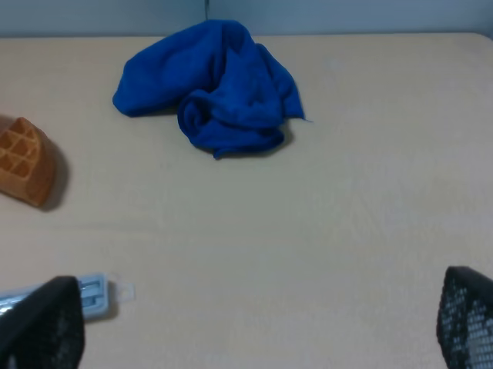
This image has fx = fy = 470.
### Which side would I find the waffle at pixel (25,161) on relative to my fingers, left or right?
My answer: left.

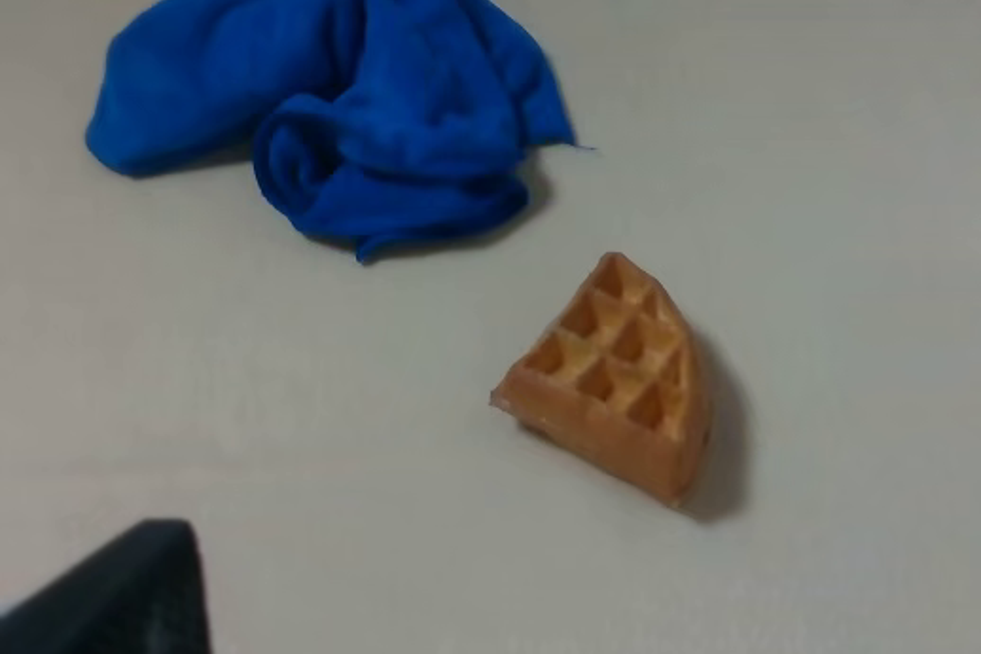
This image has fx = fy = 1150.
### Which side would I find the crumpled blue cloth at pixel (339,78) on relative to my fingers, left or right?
My answer: left.

